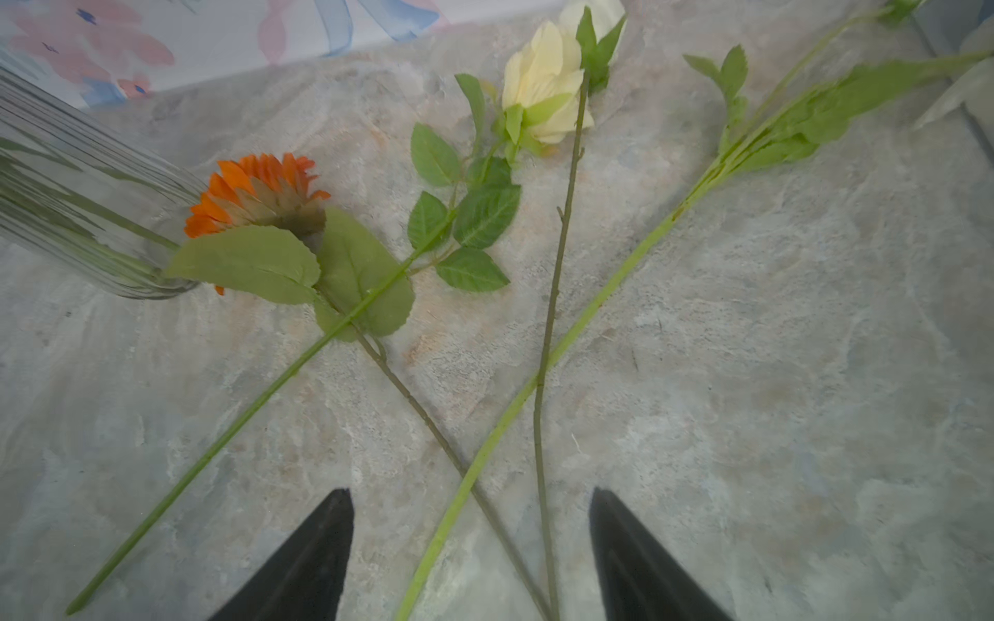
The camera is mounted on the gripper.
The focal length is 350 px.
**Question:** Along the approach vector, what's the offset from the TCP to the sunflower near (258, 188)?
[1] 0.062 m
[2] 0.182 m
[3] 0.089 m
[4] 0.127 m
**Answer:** [2]

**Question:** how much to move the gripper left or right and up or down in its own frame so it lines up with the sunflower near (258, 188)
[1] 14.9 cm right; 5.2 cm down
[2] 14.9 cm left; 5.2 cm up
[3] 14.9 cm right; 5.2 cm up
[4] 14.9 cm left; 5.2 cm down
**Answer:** [2]

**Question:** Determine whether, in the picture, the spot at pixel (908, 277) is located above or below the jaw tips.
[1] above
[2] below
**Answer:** [1]

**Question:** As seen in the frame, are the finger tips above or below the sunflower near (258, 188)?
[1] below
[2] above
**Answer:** [1]

